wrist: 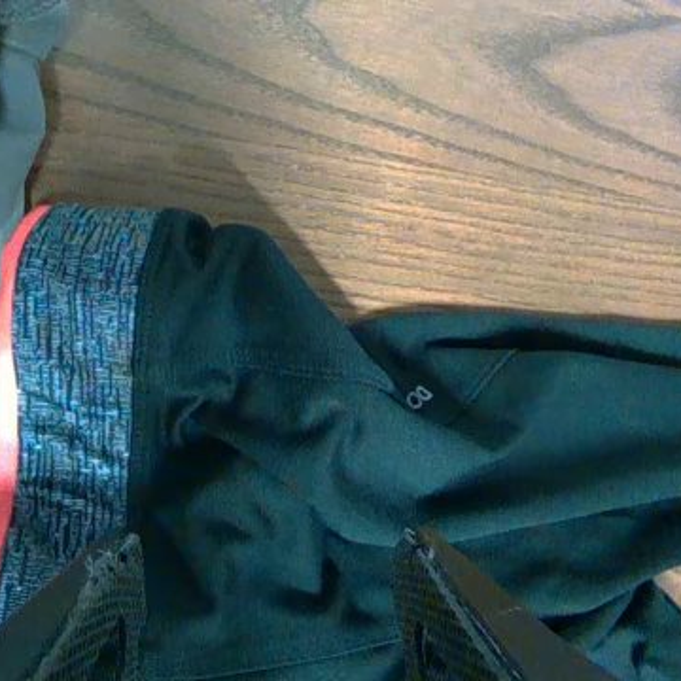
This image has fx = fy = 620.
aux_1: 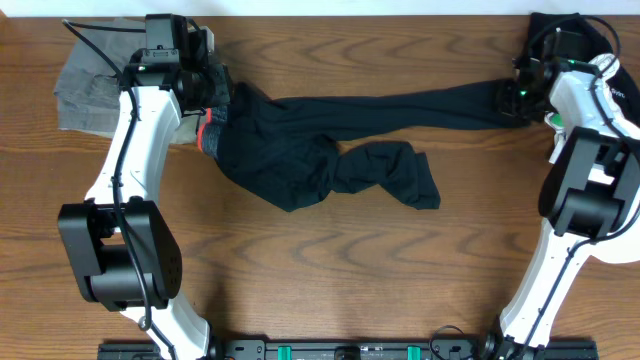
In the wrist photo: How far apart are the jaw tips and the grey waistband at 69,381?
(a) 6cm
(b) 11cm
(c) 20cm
(b)

